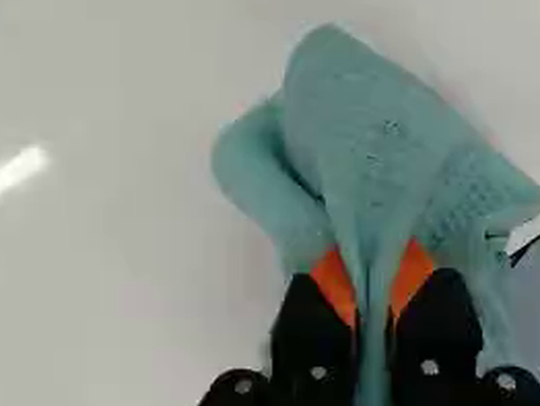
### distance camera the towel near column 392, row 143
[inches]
~7.5 in

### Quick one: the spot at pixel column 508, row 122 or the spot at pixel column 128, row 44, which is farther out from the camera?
the spot at pixel column 128, row 44

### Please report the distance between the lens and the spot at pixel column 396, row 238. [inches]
~6.6 in

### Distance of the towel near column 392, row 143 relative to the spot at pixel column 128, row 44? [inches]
~9.3 in

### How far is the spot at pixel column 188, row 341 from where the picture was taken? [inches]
~13.8 in

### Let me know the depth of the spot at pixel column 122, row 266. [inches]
~14.2 in

